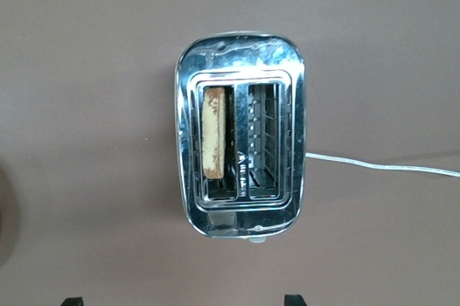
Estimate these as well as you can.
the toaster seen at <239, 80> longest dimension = 25 centimetres
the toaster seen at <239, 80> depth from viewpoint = 38 centimetres
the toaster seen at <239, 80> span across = 15 centimetres
